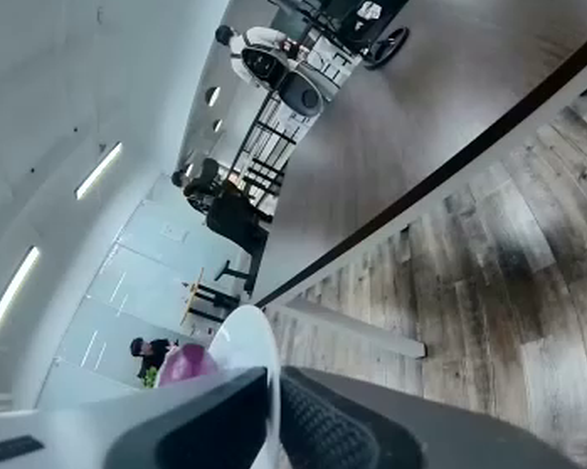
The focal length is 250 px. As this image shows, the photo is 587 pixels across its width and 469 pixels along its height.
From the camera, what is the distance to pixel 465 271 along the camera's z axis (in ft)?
3.165

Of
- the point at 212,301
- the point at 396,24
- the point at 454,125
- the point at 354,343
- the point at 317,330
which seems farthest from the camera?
the point at 212,301

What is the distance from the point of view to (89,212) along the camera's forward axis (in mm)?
4010

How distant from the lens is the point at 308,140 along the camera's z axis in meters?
1.054

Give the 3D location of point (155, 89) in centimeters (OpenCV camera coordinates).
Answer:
(-246.5, -267.3, 395.2)

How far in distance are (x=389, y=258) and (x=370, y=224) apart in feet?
3.733

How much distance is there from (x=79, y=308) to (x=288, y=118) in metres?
4.417

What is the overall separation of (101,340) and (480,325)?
468.4 cm

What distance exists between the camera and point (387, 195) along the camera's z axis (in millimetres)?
374

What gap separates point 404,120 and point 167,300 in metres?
4.442

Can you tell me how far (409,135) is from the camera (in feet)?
1.278

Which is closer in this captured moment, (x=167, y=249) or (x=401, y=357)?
(x=401, y=357)

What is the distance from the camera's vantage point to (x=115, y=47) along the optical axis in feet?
9.495

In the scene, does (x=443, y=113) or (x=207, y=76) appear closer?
(x=443, y=113)

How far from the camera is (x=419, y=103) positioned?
0.399 meters

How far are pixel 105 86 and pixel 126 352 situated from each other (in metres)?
4.383

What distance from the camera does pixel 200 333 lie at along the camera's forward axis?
153.92 inches

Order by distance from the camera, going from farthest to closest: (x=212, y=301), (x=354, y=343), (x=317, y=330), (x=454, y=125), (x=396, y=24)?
(x=212, y=301) → (x=317, y=330) → (x=354, y=343) → (x=396, y=24) → (x=454, y=125)

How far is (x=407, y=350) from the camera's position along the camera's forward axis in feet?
3.014

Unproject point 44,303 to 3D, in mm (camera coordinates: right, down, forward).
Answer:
(-4081, 1086, 3021)

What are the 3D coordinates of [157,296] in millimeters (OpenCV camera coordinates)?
(-2324, 1051, 3924)

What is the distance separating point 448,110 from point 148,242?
193.62 inches

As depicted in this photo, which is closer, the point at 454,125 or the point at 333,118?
the point at 454,125
